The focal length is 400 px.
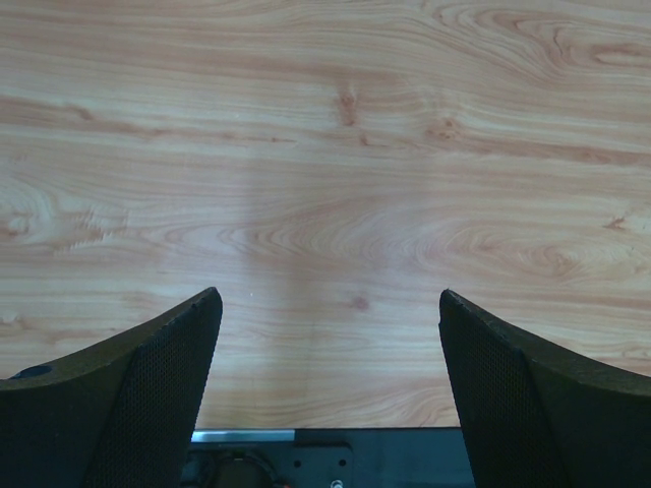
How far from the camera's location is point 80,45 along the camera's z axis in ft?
1.00

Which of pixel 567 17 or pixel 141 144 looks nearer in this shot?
pixel 141 144

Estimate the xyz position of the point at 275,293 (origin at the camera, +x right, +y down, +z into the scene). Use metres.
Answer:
(-0.049, 0.040, 0.340)

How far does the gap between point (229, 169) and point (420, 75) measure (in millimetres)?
183

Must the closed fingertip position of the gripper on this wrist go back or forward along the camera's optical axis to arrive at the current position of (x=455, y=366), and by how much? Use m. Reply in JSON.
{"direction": "back", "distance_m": 0.019}

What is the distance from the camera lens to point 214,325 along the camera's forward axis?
0.14 m

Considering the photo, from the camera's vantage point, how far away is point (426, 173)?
13.79 inches

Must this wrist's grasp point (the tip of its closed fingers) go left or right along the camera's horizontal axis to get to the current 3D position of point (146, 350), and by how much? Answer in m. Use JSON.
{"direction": "left", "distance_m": 0.041}

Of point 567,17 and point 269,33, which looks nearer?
point 269,33

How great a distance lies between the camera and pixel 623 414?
0.182 feet

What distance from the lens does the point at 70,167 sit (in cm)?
31.0

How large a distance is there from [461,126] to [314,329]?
222 mm

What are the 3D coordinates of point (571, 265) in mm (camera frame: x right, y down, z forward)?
(229, 18, 377)

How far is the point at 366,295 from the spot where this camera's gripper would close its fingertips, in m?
0.21

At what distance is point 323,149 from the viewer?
336mm

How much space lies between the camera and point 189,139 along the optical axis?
1.054 ft

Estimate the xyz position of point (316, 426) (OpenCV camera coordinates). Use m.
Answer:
(-0.014, 0.161, 0.354)

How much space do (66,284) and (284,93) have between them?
23.5 centimetres

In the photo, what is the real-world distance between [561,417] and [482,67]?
35.1 cm

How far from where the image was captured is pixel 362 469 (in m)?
0.36

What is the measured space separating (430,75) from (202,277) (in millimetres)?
261

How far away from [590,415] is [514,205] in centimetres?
33.3

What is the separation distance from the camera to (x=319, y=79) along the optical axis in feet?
1.09

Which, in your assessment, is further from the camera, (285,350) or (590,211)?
(590,211)

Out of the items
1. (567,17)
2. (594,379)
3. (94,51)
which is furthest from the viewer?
(567,17)

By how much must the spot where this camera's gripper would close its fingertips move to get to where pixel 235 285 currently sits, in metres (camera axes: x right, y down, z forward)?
(-0.081, 0.012, 0.186)

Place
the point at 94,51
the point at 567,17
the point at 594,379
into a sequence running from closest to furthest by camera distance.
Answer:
the point at 594,379
the point at 94,51
the point at 567,17
